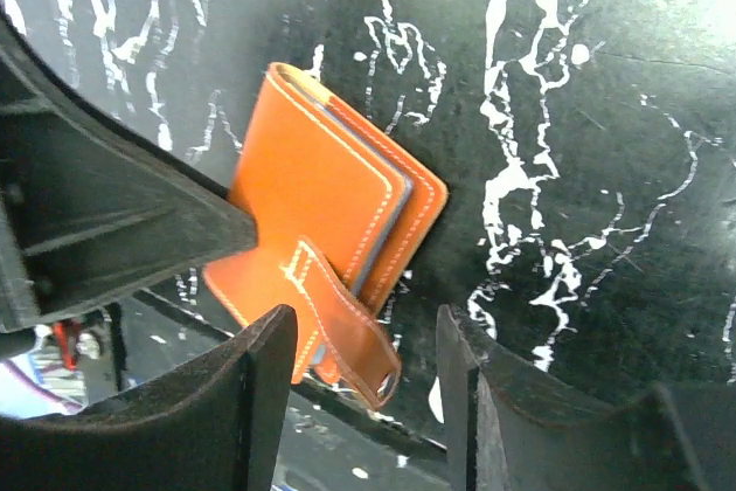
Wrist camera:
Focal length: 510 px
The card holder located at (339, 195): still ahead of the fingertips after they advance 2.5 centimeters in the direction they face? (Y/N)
Y
